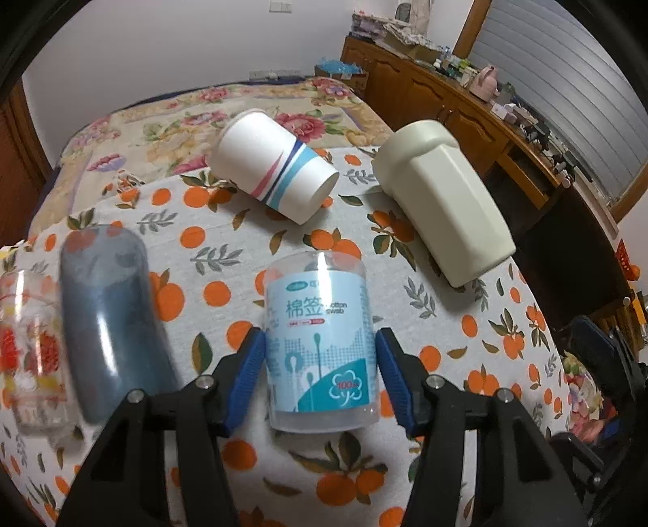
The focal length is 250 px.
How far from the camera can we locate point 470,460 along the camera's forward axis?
0.423ft

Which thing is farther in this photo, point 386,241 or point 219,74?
point 219,74

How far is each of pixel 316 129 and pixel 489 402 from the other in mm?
895

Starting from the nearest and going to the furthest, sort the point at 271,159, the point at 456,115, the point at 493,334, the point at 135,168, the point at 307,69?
the point at 271,159, the point at 493,334, the point at 135,168, the point at 456,115, the point at 307,69

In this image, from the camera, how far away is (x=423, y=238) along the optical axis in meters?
0.204

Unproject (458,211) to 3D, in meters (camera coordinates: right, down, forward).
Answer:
(0.103, -0.044, 0.164)

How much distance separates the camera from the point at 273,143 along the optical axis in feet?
0.525

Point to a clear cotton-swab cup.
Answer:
(320,349)

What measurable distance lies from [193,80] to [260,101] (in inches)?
41.25

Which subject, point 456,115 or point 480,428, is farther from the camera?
point 456,115

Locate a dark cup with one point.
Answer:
(109, 333)

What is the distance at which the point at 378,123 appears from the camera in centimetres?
86.9

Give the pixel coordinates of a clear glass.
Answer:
(28, 353)

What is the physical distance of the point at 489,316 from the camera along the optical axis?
20.1 cm

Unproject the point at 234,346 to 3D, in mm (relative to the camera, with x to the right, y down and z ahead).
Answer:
(-55, 48, 145)

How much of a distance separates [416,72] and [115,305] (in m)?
1.691

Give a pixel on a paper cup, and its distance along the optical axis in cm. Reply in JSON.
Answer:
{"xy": [271, 174], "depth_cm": 16.1}

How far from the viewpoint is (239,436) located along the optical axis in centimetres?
11.8

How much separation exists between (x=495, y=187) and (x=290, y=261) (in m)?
1.464

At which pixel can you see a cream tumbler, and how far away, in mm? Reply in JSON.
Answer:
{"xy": [442, 203], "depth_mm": 170}

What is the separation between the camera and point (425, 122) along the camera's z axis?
0.176m

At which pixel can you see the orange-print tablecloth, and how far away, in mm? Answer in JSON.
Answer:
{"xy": [195, 260], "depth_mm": 166}

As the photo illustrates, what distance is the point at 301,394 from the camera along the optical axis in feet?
0.302
